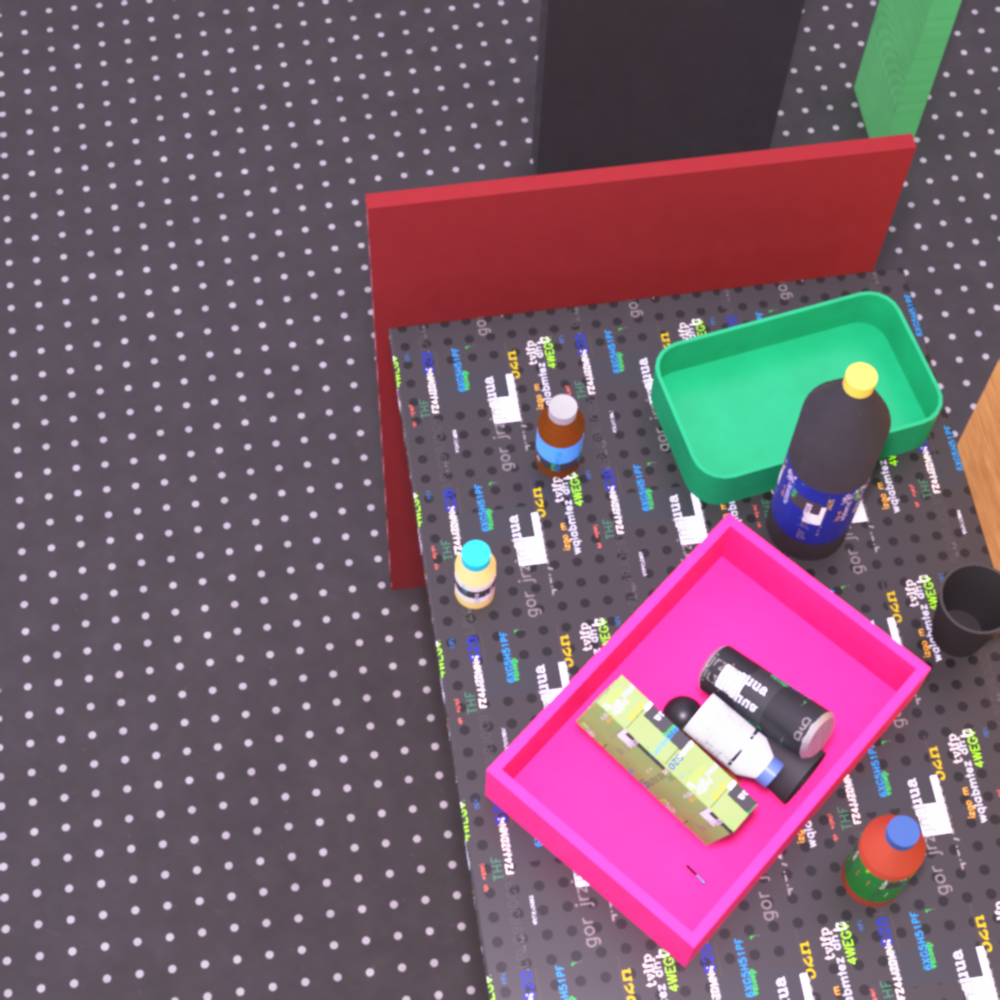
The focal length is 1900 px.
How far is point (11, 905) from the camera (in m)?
2.745
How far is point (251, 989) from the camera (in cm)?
269.8
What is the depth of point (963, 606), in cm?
200.7
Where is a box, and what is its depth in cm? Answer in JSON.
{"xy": [666, 762], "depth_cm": 179.2}
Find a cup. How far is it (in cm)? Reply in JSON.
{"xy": [967, 609], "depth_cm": 200.9}
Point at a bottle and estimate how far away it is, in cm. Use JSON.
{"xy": [883, 860], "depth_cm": 177.1}
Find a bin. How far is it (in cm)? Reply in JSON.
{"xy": [766, 380], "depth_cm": 214.1}
